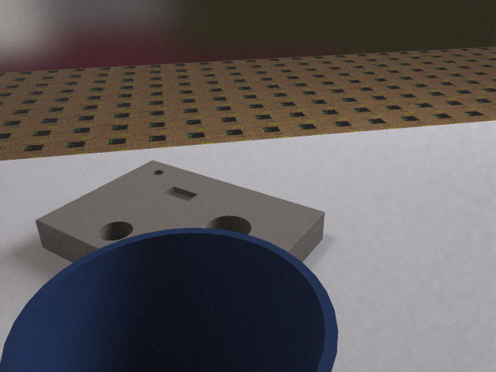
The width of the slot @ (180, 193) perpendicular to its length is 1.0 centimeters.
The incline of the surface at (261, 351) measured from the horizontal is 81°.
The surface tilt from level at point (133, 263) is 81°.
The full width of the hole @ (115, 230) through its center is 1.9 centimeters.
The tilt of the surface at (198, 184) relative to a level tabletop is 0°.
